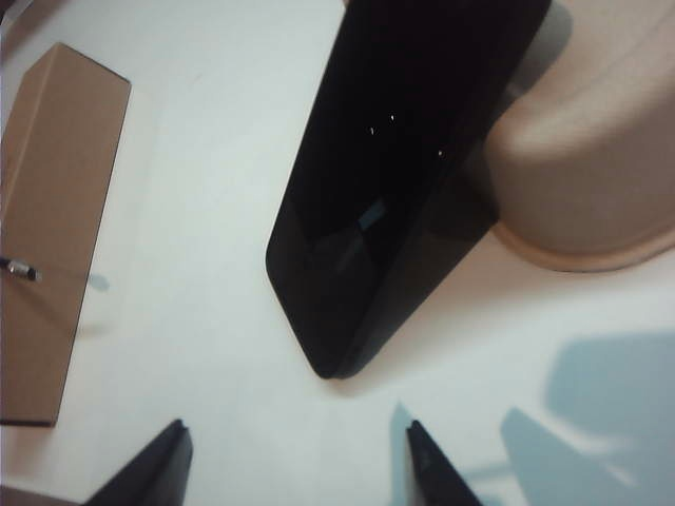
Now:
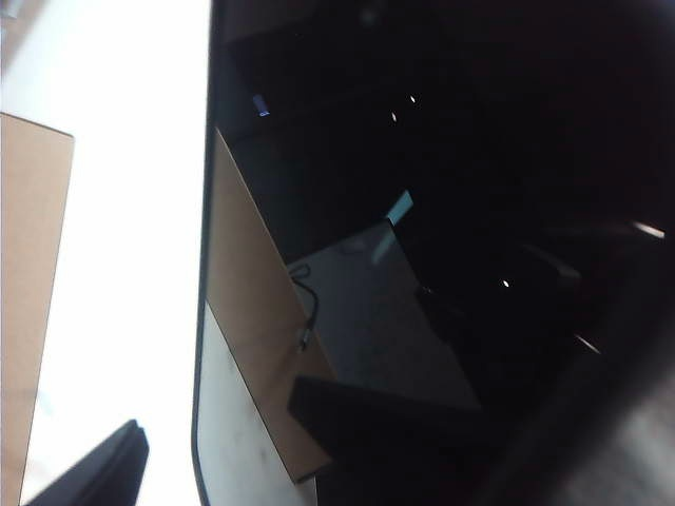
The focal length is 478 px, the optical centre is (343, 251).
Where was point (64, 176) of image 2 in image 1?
[121, 116]
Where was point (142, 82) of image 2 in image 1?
[210, 43]
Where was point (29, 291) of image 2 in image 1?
[88, 200]
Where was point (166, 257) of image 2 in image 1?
[234, 161]
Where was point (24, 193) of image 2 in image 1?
[90, 123]
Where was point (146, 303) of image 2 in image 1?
[213, 194]
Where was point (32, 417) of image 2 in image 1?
[82, 300]
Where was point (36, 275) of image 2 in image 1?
[94, 189]
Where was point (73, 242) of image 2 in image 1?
[132, 164]
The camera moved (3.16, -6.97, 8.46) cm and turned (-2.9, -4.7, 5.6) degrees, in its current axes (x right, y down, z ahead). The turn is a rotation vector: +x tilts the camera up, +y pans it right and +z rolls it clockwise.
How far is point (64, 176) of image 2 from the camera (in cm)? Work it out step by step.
Match in image 1: (121, 116)
Lens distortion: small
With the camera's turn undone = (121, 116) rotated by (2.9, 4.7, -5.6) degrees = (151, 115)
Parallax in x = 151 - 64 = 87 px
Pixels from centre = 151 - 343 = -192 px
Depth = (focal length * move right - pixels from centre * move ahead) / parallax = (478 * 3.16 - (-192) * 8.46) / 87 = (1510.48 - (-1624.32)) / 87 = 3134.8 / 87 = 36.0 cm
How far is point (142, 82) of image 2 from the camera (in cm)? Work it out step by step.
Match in image 1: (210, 43)
Lens distortion: small
With the camera's turn undone = (210, 43) rotated by (2.9, 4.7, -5.6) degrees = (228, 31)
Parallax in x = 228 - 142 = 86 px
Pixels from centre = 228 - 343 = -115 px
Depth = (focal length * move right - pixels from centre * move ahead) / parallax = (478 * 3.16 - (-115) * 8.46) / 86 = (1510.48 - (-972.9)) / 86 = 2483.38 / 86 = 28.9 cm
